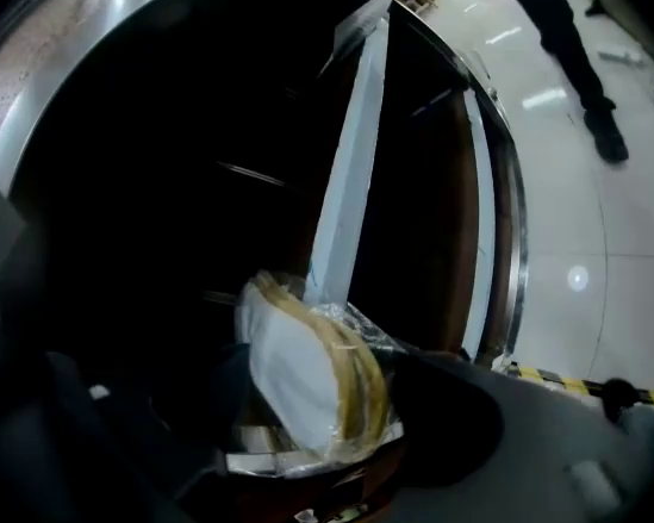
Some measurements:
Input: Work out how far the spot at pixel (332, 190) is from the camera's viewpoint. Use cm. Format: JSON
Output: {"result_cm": 14.3}
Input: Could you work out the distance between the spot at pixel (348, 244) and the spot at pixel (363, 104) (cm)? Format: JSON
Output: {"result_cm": 15.5}
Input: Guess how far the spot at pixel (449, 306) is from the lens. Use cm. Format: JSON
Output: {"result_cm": 29.9}
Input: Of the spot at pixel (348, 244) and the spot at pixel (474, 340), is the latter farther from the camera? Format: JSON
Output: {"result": true}
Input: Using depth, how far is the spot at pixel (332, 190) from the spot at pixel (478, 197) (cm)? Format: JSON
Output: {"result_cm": 33.1}
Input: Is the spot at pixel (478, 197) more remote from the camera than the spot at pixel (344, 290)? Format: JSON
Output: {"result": true}
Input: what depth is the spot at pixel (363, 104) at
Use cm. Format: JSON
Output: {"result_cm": 15.2}
